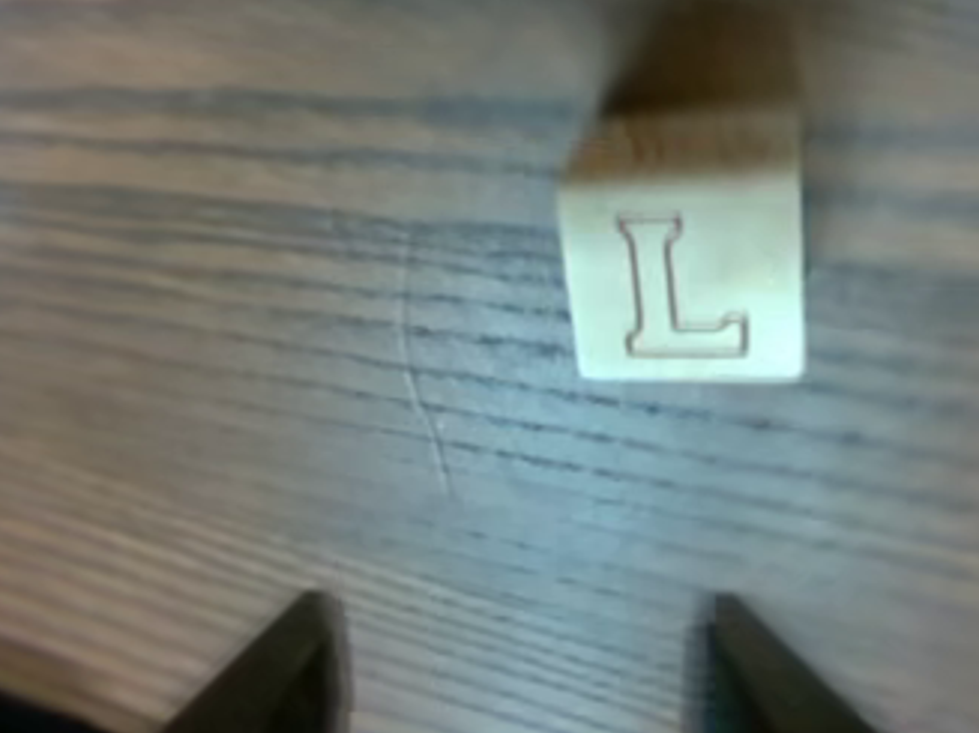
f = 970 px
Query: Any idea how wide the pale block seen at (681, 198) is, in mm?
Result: Maybe 29 mm.
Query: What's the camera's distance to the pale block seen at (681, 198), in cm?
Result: About 11.8 cm from the camera.
